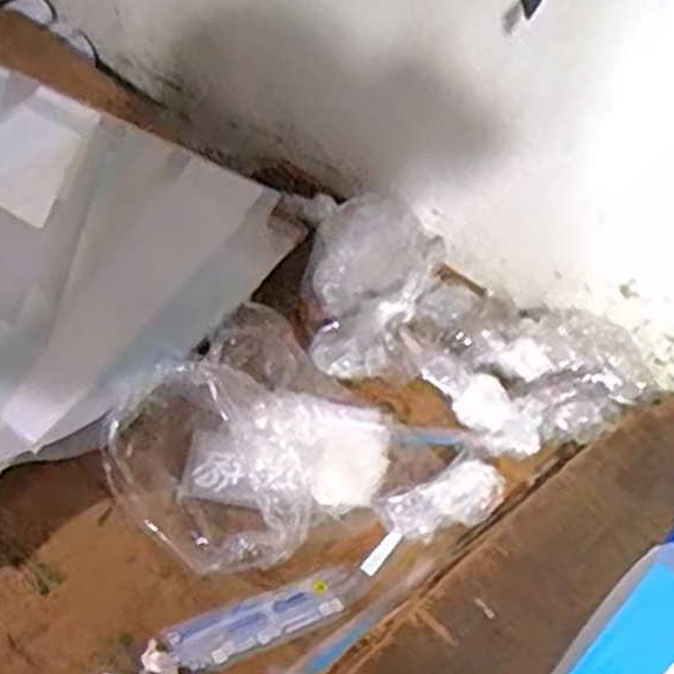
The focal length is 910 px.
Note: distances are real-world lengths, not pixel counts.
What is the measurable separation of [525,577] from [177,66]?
0.755 meters

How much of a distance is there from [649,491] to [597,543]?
2.58 inches

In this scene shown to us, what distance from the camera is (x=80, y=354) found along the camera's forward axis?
2.610 feet

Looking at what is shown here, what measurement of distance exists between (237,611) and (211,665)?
49mm

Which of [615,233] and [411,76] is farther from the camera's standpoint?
[411,76]

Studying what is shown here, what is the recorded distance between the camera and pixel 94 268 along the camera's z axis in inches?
33.45

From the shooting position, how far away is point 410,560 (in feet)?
2.429

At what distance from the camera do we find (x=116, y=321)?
0.817 m

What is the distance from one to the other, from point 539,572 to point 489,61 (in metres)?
0.425

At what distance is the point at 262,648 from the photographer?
68.1 cm

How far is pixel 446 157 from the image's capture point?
2.928 ft

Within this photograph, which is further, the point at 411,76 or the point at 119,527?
the point at 411,76

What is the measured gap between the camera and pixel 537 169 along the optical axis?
821 mm

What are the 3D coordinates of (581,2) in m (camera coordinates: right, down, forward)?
(0.175, -0.239, 0.716)

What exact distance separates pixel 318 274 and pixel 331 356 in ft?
0.290

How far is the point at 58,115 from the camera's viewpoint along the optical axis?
1016 millimetres

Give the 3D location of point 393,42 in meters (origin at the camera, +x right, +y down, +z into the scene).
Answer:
(0.049, -0.266, 0.882)

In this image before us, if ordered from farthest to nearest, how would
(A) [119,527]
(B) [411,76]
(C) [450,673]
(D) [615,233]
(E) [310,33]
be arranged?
(E) [310,33] > (B) [411,76] > (D) [615,233] > (A) [119,527] > (C) [450,673]

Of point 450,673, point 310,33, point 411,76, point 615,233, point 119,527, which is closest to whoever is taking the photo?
point 450,673

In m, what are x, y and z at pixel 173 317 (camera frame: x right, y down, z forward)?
(-0.150, -0.016, 0.826)

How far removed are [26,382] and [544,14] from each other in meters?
0.510

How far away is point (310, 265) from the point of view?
2.950 ft

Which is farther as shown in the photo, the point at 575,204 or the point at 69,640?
the point at 575,204
